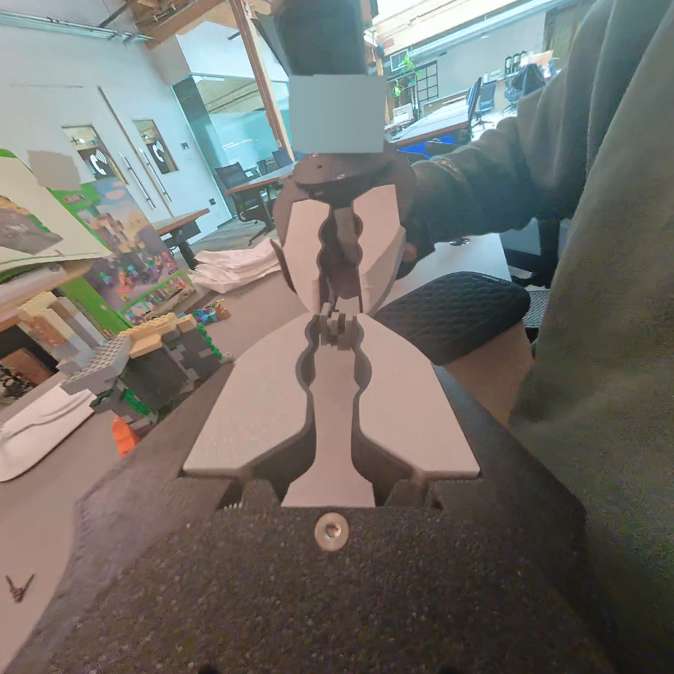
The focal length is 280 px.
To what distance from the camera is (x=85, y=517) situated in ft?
0.77

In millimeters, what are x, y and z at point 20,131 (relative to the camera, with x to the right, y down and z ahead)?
(-3742, -2424, 3340)

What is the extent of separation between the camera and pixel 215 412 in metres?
0.08

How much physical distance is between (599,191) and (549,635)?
0.20 meters

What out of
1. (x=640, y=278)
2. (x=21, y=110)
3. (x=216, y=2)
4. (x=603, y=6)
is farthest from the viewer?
(x=216, y=2)

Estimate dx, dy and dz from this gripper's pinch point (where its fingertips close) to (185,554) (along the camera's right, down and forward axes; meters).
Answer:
(-0.023, 0.045, -0.098)

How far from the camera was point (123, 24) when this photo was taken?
13.722 ft

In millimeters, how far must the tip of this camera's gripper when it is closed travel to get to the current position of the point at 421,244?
193

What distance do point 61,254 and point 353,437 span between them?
512mm

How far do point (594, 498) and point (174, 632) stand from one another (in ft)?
0.56

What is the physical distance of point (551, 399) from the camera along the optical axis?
0.543 ft

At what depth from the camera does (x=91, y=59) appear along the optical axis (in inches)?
154.39

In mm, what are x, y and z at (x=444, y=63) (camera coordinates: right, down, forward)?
(1908, -4837, 4998)

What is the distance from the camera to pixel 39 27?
335.5 centimetres

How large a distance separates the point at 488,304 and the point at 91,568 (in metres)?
0.35

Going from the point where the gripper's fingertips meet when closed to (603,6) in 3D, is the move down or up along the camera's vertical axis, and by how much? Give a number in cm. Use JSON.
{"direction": "up", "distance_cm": 23.3}

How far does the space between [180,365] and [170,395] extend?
40mm

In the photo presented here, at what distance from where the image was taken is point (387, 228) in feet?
0.51

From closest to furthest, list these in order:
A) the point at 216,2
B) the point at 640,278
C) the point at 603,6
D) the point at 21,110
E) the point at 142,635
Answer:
the point at 142,635 → the point at 640,278 → the point at 603,6 → the point at 21,110 → the point at 216,2

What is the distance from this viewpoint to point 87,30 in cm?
368.4

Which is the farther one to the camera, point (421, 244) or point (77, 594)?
point (421, 244)

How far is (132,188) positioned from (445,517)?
599.1 centimetres

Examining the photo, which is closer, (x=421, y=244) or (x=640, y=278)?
(x=640, y=278)

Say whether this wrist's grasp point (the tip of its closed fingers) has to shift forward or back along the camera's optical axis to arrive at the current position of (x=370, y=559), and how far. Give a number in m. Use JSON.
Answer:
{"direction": "back", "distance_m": 0.098}

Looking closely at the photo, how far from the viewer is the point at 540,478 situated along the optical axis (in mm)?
62

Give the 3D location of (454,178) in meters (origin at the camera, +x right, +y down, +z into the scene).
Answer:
(0.118, -0.160, 0.286)

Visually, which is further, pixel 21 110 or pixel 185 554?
pixel 21 110
